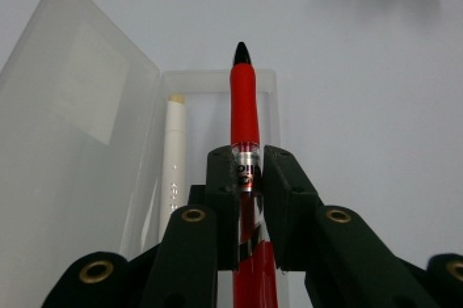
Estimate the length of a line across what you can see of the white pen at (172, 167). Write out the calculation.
Actual size ~ 1.2 cm
Opposite edges: (162, 167), (185, 168)
Apparent size = sqrt((185 - 162)**2 + (168 - 167)**2) = 23 px
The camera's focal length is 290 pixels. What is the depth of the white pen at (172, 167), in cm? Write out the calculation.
Depth = focal length * actual size / apparent size = 290 * 1.2 / 23 = 15.1 cm
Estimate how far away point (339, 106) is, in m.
0.183
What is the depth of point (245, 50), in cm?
12.1
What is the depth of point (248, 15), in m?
0.231
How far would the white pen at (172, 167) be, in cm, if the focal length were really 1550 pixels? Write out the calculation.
Depth = focal length * actual size / apparent size = 1550 * 1.2 / 23 = 80.9 cm
